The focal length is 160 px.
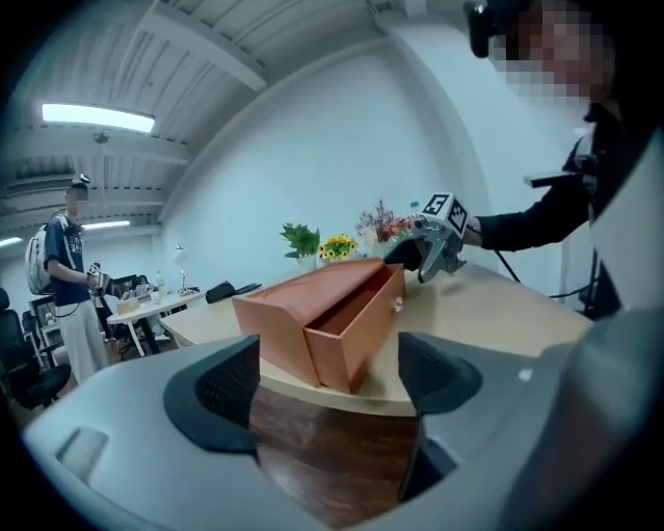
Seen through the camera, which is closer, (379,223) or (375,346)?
(375,346)

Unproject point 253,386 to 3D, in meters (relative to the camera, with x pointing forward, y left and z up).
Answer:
(0.074, 0.046, -0.072)

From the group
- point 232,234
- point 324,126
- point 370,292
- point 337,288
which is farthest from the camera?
point 232,234

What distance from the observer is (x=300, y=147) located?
116.1 centimetres

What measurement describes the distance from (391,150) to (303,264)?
1.008m

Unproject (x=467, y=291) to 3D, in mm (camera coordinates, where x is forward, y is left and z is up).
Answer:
(231, -244, -48)

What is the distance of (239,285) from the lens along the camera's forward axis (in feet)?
6.061

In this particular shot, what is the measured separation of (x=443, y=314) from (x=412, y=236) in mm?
181

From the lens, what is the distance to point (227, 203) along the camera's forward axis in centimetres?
162.8

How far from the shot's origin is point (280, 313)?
0.136 m

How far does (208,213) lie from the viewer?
1.815 m

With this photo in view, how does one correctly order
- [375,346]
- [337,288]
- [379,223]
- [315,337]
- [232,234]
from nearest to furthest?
1. [315,337]
2. [375,346]
3. [337,288]
4. [379,223]
5. [232,234]

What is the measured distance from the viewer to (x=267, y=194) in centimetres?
139.3

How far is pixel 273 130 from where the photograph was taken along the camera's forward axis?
120.4cm

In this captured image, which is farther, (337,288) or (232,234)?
(232,234)

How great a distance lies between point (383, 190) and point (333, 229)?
1.594ft

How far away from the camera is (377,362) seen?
14.9 centimetres

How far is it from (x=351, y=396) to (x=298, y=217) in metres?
1.362

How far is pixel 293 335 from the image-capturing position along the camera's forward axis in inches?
5.23

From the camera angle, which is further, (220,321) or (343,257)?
(343,257)

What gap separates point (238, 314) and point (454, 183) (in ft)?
4.263

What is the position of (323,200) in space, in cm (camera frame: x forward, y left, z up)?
(121.0, 6.7, 53.1)

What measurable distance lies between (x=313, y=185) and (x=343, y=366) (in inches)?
52.69
